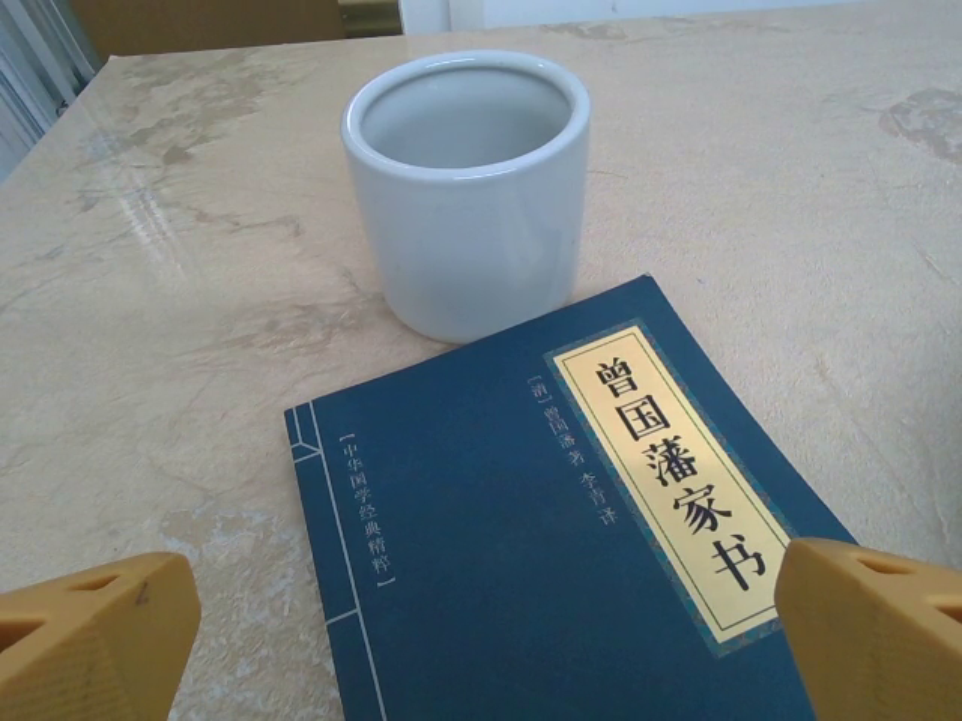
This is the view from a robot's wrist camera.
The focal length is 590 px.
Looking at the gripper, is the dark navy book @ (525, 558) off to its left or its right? right
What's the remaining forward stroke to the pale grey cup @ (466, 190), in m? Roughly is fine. 0.09 m
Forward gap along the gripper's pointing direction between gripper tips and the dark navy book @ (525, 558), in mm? 46 mm
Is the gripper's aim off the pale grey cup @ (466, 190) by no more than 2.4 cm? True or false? false
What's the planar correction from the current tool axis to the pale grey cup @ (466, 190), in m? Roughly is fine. left by 0.01 m and up by 0.04 m
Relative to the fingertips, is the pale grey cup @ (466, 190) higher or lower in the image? higher
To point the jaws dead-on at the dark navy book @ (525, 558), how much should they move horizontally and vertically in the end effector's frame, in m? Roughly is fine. right by 0.01 m and down by 0.04 m
